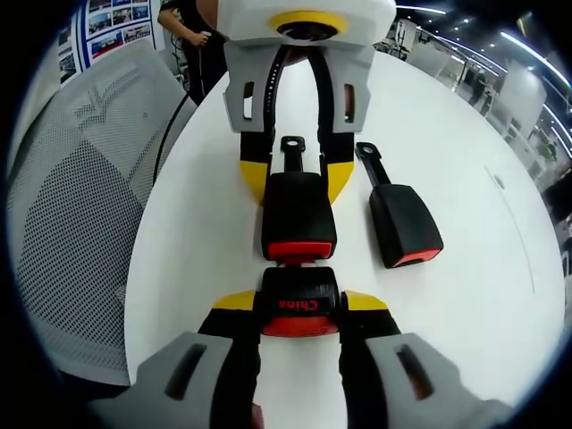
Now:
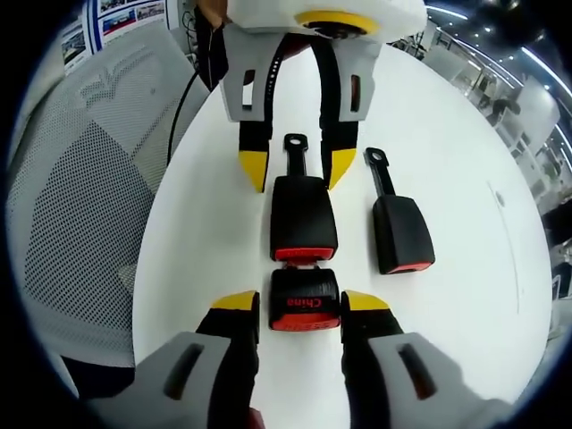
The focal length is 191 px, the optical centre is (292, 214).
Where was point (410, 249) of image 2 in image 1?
[415, 237]
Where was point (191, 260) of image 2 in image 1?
[184, 265]
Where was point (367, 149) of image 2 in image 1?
[357, 144]
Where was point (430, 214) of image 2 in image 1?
[431, 204]
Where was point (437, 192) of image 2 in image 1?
[436, 181]
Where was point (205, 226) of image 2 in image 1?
[197, 230]
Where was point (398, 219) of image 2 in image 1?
[397, 208]
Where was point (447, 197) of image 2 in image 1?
[446, 186]
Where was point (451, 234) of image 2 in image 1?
[455, 222]
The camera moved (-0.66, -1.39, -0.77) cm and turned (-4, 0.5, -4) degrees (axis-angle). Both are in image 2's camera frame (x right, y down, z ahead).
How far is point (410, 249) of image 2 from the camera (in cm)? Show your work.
In image 1: (415, 237)
Lens distortion: too large to triangulate
Estimated depth ≈ 13.5 cm
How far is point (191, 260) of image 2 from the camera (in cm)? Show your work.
In image 1: (184, 265)
Lens distortion: too large to triangulate
Estimated depth ≈ 14.6 cm
